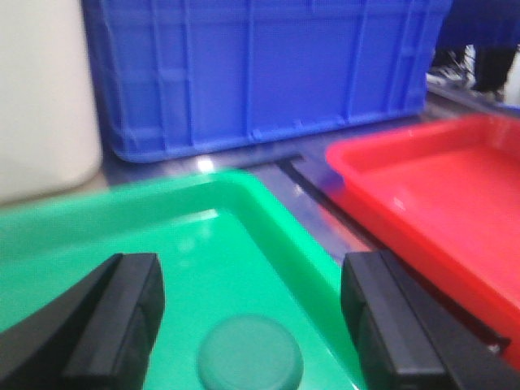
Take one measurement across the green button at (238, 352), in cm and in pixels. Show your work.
Physical size ≈ 3.7 cm
Endpoints: (199, 352), (300, 352)
Size in the image = 300 - 199 = 101 px
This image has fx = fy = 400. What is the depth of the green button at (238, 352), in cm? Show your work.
Distance from the camera = focal length · physical size / size in the image = 400 · 3.7 / 101 = 14.7 cm
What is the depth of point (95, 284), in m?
0.10
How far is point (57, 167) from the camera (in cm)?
36.0
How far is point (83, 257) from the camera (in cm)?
30.1
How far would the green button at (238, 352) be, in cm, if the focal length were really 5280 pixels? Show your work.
Distance from the camera = focal length · physical size / size in the image = 5280 · 3.7 / 101 = 193.4 cm
